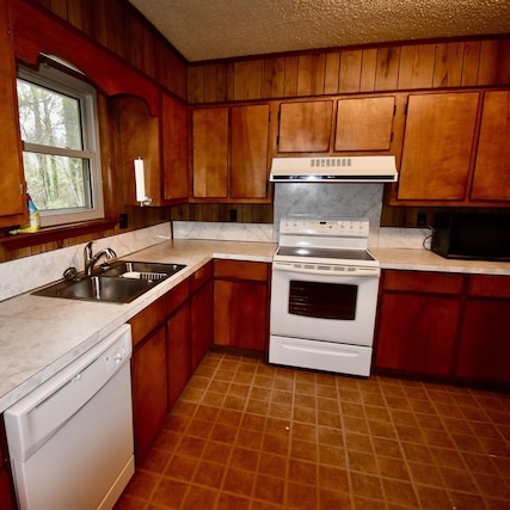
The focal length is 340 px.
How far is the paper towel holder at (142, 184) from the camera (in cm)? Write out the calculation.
Opposite edges: (136, 158), (145, 206)
True size: about 29.0 cm
Size in the image = sqrt((145 - 136)^2 + (206 - 158)^2) = 49 px
Depth = focal length * true size / size in the image = 340 * 29.0 / 49 = 201.2 cm
